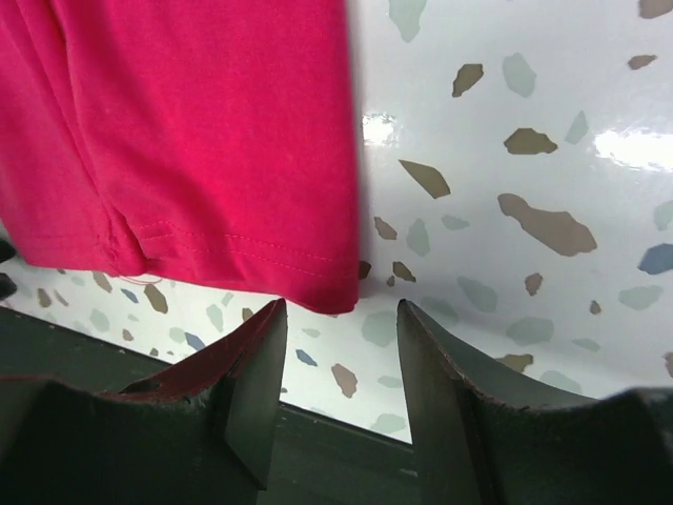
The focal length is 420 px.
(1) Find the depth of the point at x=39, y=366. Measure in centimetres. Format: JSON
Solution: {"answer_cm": 32.1}
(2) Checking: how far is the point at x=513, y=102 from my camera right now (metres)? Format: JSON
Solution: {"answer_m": 0.111}
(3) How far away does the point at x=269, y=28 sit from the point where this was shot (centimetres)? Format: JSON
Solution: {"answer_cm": 12.1}
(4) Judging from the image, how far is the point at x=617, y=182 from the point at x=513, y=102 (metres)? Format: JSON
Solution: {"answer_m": 0.036}
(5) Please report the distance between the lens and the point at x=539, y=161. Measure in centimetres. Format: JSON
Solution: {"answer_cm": 11.6}
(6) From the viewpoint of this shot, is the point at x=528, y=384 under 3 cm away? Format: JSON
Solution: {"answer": false}
